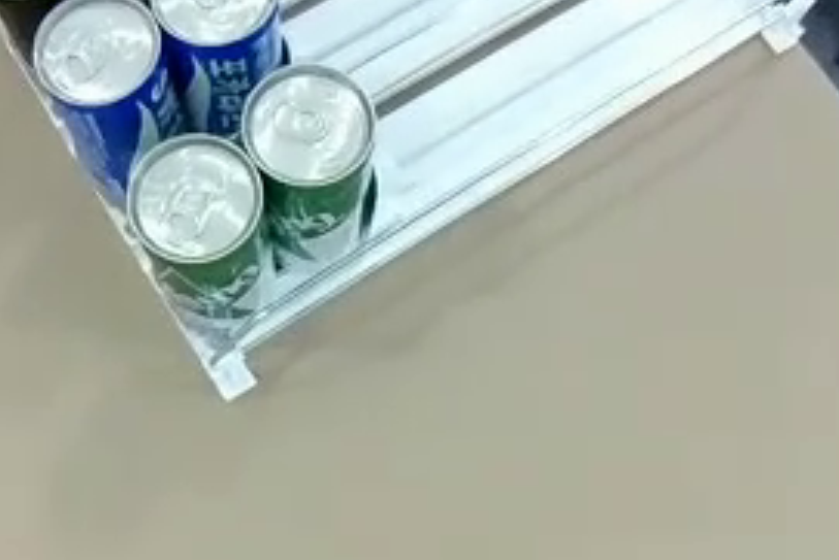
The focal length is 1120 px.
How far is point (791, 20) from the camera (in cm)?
57.3
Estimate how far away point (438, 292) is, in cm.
55.4
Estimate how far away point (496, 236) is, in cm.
56.0
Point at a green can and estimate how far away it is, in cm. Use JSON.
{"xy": [311, 119], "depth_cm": 42.6}
